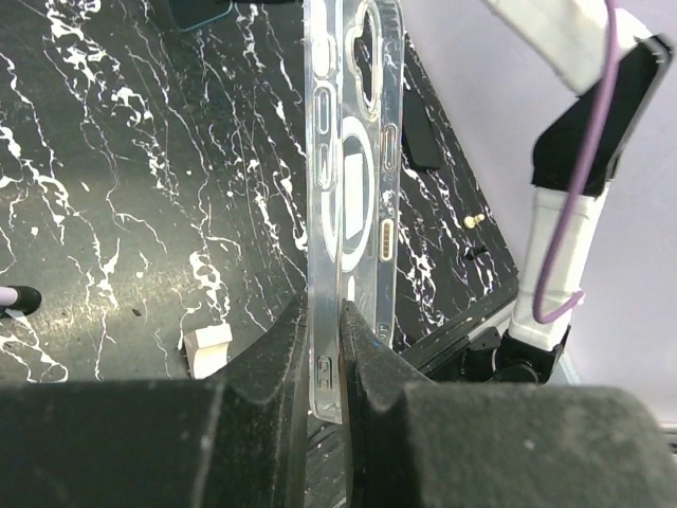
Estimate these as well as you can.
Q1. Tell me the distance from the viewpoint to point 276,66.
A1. ~0.570 m

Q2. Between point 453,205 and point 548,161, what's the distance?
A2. ~0.335 m

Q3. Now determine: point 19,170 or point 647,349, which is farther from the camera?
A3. point 647,349

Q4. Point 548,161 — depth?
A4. ~0.375 m

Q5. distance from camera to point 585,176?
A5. ~0.360 m

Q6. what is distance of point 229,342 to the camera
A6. ~0.378 m

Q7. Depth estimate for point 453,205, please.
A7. ~0.710 m

